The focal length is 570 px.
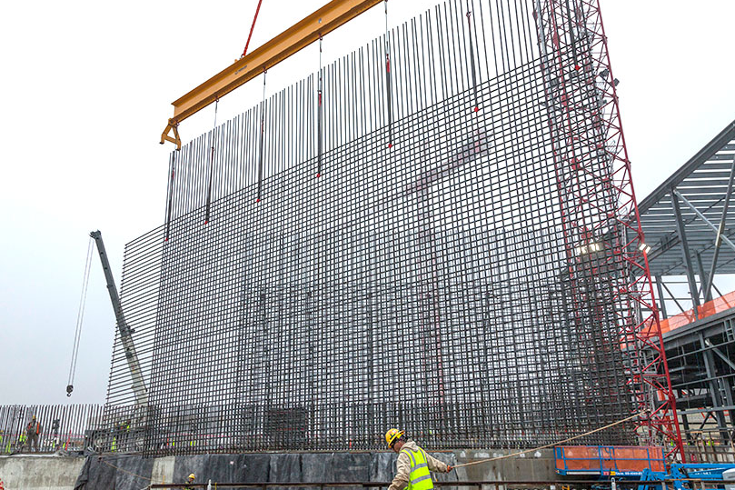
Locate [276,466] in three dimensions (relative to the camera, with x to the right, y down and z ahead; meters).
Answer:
(-1.98, 4.83, 12.42)

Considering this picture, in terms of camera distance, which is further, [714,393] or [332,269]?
[714,393]

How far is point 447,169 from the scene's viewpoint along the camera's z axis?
12323 millimetres

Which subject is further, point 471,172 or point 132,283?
point 132,283

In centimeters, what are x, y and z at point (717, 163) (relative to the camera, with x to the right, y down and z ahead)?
(1233, -289, 2001)

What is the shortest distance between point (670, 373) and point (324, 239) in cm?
1843

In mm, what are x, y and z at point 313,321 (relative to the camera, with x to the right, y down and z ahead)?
(-1284, 1821, 13563)

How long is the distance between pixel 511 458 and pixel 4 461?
1531 centimetres

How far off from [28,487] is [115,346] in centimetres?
470

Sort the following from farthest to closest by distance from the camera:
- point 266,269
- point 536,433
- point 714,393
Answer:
1. point 714,393
2. point 266,269
3. point 536,433

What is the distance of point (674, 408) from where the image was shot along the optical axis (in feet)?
34.1

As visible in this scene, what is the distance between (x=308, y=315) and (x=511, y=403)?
17.6ft

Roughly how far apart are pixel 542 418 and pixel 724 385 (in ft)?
41.7

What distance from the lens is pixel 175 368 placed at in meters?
16.3

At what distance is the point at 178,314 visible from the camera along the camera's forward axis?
17.2 m

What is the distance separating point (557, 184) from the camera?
10767 mm

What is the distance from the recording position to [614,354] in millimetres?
9862

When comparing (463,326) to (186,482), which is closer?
(463,326)

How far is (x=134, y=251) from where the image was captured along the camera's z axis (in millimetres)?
20538

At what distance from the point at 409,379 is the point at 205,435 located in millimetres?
6068

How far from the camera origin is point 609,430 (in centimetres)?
973

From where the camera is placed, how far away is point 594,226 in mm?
10895

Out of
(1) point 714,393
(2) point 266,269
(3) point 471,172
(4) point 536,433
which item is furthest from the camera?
(1) point 714,393
